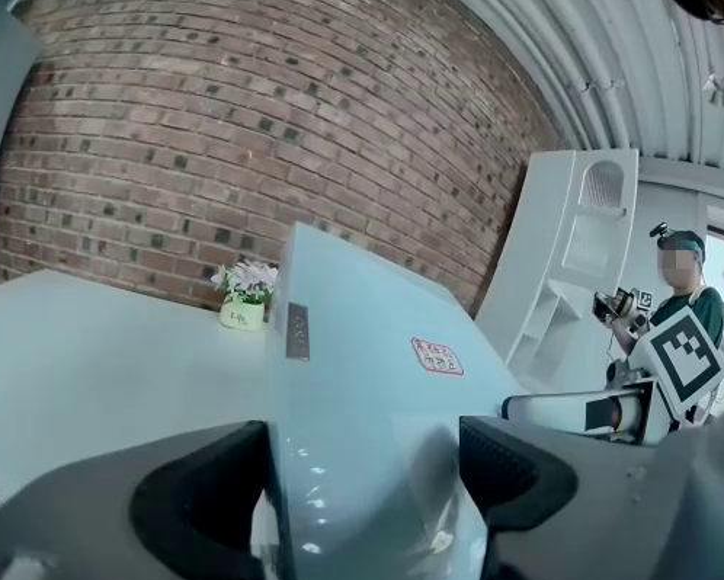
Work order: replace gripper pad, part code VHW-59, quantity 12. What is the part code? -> The part code is VHW-59.
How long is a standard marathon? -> About 42.2 kilometres.
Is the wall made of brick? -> Yes, it is brick.
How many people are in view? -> There is one person in view.
How far from the camera would you say the spot at pixel 356,384 is in centimeters? Return JSON. -> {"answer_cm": 8.2}
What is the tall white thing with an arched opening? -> A shelving unit.
